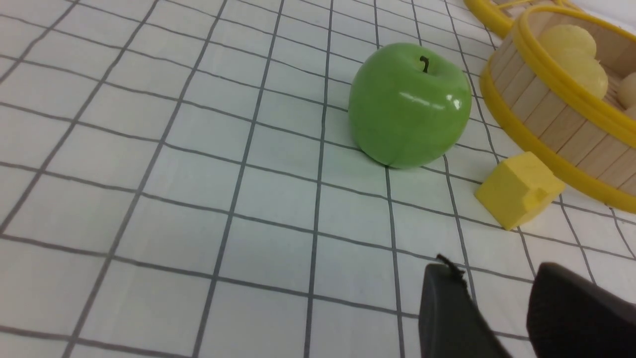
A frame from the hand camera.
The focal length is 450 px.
Operator: Tell me the depth offset from pixel x=66, y=141 to pixel x=478, y=170.
Robot: 0.098 metres
Operator: Estimate the camera's range to the basket wall at x=546, y=115.
Robot: 0.357 metres
Operator: Is pixel x=584, y=164 or pixel x=421, y=85 the nearer one?
Robot: pixel x=421, y=85
